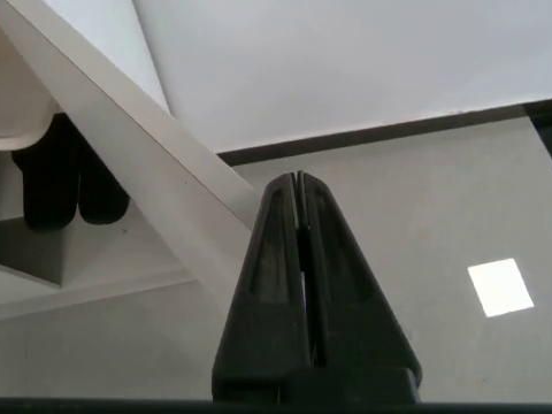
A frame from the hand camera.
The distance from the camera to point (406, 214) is 40.6 in.
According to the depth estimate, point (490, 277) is 38.0 in from the camera.
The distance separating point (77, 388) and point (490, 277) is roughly 41.5 in.
